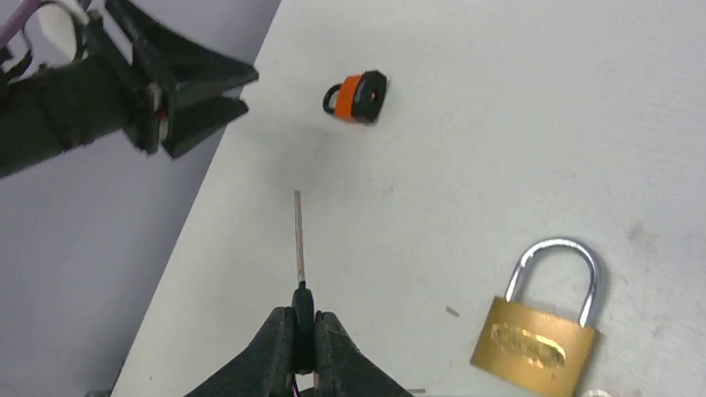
**Question:** How long is the brass padlock, as best you can tell in cm? Format: JSON
**Answer:** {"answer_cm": 10.1}

